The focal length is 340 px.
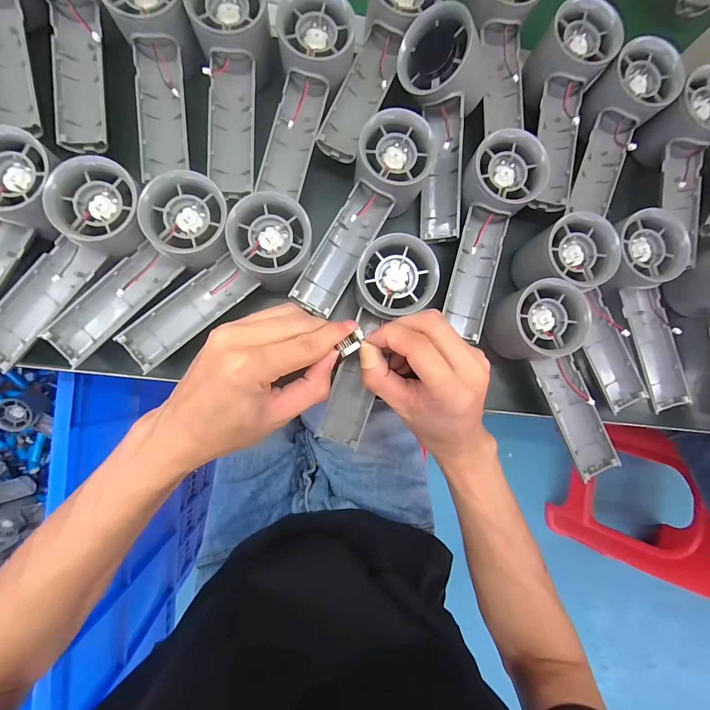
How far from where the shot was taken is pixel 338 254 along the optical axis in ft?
0.90

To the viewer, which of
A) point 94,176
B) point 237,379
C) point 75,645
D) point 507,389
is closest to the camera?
point 237,379

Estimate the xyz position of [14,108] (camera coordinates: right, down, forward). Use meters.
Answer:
(-0.255, -0.185, 0.258)

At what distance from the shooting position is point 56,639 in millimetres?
239

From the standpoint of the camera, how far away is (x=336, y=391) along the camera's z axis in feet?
0.88

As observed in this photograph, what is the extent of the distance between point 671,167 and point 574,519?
0.95 m

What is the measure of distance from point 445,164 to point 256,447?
0.37m

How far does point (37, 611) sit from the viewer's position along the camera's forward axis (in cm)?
21.8

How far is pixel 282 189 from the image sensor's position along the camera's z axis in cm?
27.5

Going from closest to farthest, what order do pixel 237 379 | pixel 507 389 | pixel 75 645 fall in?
pixel 237 379
pixel 507 389
pixel 75 645

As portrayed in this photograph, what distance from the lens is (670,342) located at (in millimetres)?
282

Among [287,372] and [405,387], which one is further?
[405,387]

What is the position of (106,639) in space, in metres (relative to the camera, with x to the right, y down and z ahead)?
(-0.317, 0.363, 0.440)

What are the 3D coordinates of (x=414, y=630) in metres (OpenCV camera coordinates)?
(0.050, 0.231, 0.289)

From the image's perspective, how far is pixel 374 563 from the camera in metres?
0.34

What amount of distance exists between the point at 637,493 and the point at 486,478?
1.25 meters

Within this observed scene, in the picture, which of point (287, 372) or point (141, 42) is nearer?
point (287, 372)

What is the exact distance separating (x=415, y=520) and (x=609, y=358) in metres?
0.28

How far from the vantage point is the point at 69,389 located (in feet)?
1.20

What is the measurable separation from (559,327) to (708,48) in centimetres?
28.2

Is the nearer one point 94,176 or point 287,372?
point 287,372

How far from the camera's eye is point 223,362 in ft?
0.61

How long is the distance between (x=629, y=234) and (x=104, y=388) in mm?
571
